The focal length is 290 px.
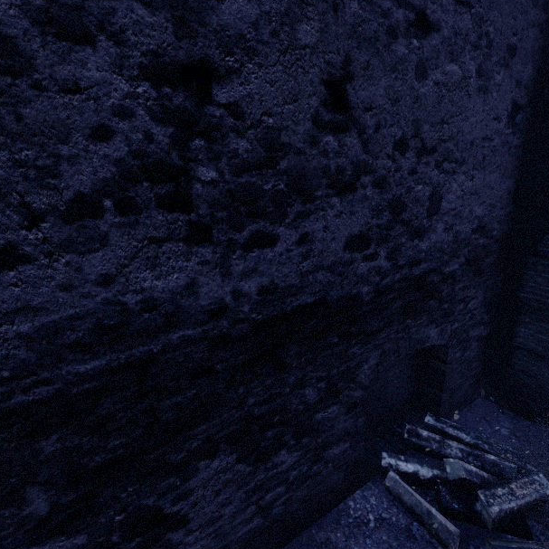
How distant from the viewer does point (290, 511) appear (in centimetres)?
267

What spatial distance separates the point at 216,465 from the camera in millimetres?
2094

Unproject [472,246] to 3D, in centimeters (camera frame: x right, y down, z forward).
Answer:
(221, -31, 328)

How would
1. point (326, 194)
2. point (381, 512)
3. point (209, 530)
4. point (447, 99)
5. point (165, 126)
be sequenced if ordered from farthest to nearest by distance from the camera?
point (381, 512), point (447, 99), point (209, 530), point (326, 194), point (165, 126)

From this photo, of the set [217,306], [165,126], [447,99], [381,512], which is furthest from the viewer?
[381,512]

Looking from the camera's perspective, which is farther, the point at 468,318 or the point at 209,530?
the point at 468,318

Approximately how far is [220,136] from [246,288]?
0.91m

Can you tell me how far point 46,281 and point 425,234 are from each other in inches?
115

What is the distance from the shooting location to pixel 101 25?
1.27 metres

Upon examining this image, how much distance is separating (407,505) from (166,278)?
3.25 m

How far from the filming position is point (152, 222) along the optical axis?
1.53 meters

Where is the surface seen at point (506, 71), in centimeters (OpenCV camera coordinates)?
(223, -195, 284)

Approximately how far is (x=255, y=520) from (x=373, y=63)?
12.0ft

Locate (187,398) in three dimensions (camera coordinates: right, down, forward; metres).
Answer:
(-0.56, 0.80, 1.85)

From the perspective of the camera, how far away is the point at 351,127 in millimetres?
2030

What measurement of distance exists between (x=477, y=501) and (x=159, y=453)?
2.95 m

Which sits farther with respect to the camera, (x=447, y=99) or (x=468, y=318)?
(x=468, y=318)

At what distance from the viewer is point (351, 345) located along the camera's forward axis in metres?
2.57

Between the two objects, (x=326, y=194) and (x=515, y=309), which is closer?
(x=326, y=194)

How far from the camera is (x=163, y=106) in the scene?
1.44 meters

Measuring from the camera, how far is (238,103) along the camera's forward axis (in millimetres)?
1619

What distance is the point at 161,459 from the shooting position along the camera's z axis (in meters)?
1.85

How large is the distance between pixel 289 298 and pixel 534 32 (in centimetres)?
365
